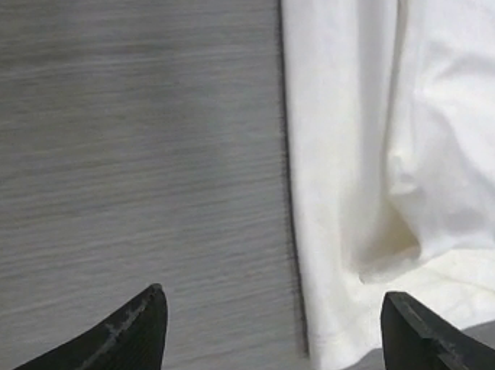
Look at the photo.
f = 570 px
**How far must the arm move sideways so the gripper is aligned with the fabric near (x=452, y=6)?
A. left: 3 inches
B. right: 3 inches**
B

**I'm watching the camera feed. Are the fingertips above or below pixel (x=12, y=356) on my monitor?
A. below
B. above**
B

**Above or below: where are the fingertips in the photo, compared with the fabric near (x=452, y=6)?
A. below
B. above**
A

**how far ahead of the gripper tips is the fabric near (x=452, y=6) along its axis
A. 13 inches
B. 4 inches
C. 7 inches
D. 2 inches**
C

